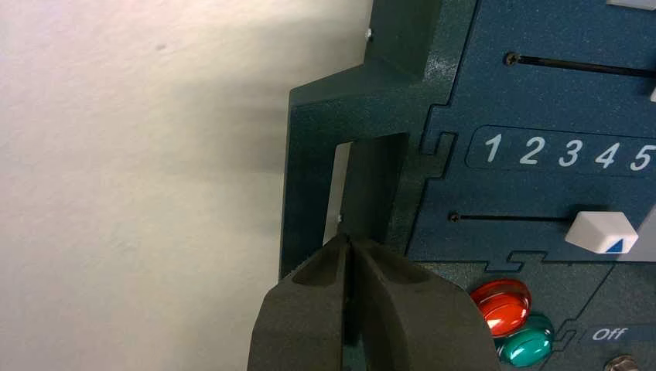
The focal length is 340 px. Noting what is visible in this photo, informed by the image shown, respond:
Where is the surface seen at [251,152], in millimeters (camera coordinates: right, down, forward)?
(-43, -20, 193)

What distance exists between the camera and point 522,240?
13.3cm

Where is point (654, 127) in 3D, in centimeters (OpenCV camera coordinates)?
(11.5, -2.1, 11.7)

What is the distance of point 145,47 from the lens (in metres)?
0.159

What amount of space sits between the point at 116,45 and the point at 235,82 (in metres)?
0.056

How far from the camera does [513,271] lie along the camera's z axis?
0.462 feet

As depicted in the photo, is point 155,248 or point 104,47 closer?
point 104,47

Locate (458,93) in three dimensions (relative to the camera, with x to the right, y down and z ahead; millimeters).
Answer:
(40, -29, 102)

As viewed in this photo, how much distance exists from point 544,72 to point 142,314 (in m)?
0.283

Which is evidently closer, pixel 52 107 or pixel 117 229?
pixel 52 107

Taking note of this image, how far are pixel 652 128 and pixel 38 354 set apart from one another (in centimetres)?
39.3

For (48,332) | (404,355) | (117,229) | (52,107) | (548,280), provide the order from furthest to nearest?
(48,332)
(117,229)
(52,107)
(548,280)
(404,355)

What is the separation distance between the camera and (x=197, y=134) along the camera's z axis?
184 mm

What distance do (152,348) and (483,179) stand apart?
0.918ft

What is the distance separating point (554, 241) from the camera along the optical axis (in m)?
0.136

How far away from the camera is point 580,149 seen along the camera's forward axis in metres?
0.117

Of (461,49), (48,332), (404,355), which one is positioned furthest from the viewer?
(48,332)

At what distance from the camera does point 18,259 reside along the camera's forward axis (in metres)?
0.210

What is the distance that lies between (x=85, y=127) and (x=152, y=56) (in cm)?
5.5

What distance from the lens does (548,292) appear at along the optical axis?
0.150m

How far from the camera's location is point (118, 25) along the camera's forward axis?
15.4cm

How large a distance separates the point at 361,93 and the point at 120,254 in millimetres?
201

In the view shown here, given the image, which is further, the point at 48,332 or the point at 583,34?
the point at 48,332
